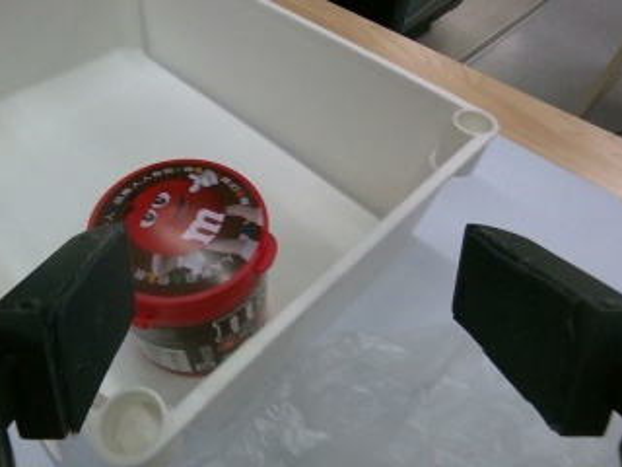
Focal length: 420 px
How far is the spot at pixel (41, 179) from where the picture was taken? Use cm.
I'd say 24.9 cm.
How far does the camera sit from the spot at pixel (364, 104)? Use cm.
Depth: 22.7 cm.
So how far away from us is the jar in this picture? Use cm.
That's 13.7 cm.
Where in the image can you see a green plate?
This photo doesn't show any green plate.
